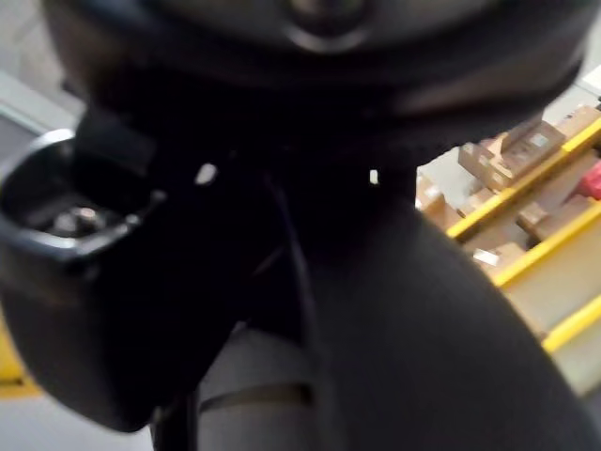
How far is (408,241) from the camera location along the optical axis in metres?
0.061

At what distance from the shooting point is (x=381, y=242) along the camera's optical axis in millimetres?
60

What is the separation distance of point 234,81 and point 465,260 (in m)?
0.061

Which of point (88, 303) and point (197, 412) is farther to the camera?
point (197, 412)

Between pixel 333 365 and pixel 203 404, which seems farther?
pixel 203 404

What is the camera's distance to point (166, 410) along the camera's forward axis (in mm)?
77

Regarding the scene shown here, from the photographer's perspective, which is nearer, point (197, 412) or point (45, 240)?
point (45, 240)

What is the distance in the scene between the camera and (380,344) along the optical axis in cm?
4.6

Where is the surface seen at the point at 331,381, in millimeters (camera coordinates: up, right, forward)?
(-22, 4, 43)

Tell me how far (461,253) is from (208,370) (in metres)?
0.074

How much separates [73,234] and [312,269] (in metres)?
0.047

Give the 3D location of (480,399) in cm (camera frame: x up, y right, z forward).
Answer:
(-2.5, 2.6, 4.2)

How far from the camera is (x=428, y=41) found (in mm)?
46

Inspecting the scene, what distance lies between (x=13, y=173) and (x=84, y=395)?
5.3cm

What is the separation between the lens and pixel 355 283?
0.177ft

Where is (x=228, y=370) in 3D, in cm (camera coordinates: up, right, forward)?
(-3.5, -2.0, 7.3)

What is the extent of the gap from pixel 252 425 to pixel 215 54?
7.5 cm

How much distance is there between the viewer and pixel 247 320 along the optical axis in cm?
7.2

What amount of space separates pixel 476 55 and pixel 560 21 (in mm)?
18

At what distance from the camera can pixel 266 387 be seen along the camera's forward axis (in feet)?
0.209

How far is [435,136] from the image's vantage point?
6.1cm
